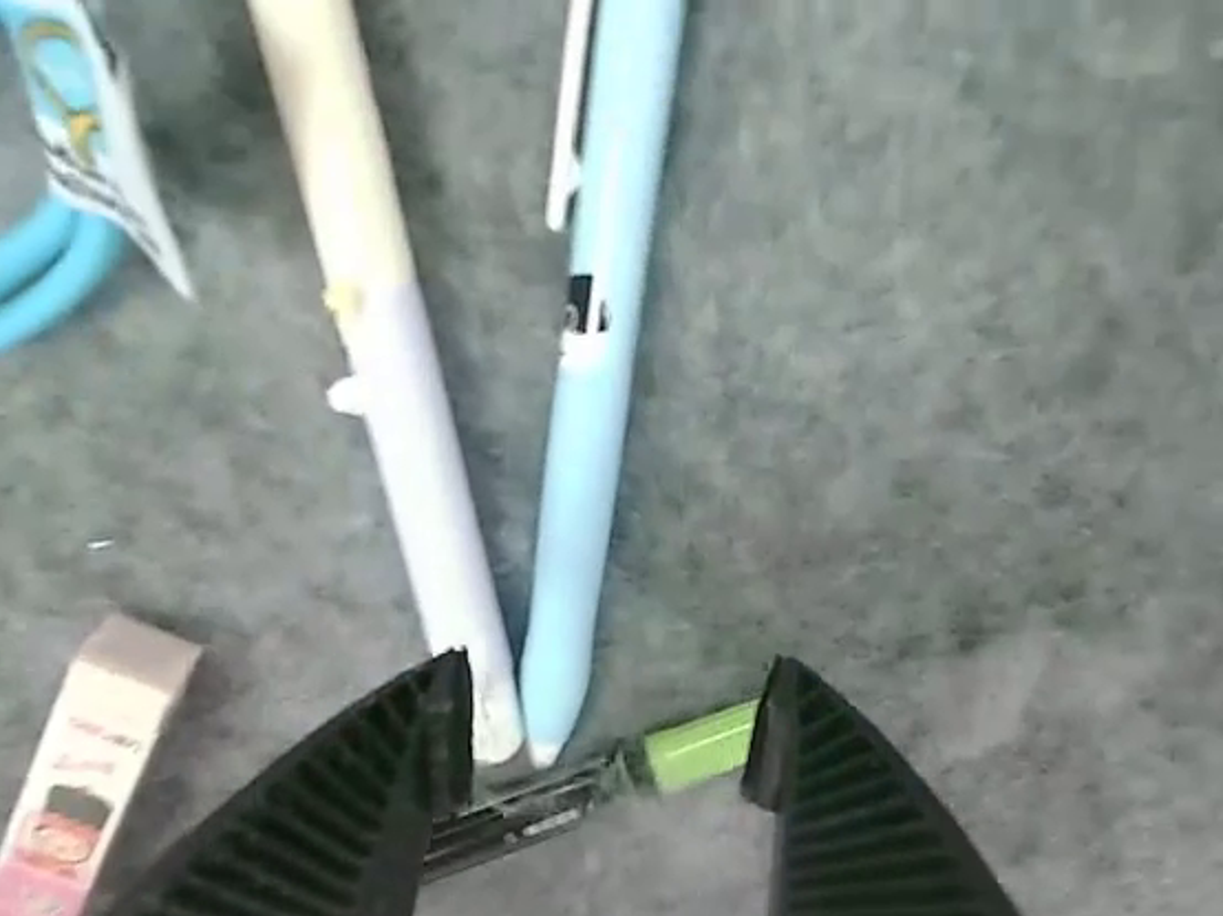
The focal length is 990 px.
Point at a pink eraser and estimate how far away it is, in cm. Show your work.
Position in the image: (71, 778)
Edges: (32, 764), (128, 807)
Size in the image = √((128 - 32)² + (807 - 764)²) = 105 px
True size ≈ 1.6 cm
Distance from the camera = focal length × true size / size in the image = 990 × 1.6 / 105 = 15.1 cm
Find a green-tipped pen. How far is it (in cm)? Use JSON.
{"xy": [696, 749], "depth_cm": 16.9}
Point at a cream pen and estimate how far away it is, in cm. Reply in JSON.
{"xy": [383, 376], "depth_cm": 14.5}
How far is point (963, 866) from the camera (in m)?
0.09
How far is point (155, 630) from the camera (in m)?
0.16
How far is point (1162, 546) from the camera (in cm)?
16.6
